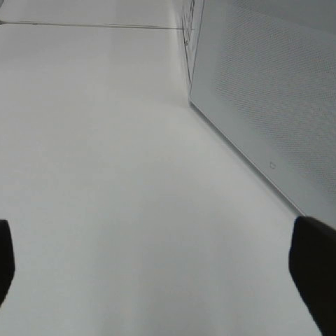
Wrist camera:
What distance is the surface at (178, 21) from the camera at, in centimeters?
69.8cm, roughly.

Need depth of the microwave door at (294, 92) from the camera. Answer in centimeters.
It's roughly 34.7cm from the lens.

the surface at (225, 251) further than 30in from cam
no

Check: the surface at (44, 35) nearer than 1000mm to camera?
yes

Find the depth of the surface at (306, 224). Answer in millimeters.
Depth: 114mm.

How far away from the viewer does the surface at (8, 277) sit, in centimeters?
The surface at (8, 277) sits about 11.6cm away.

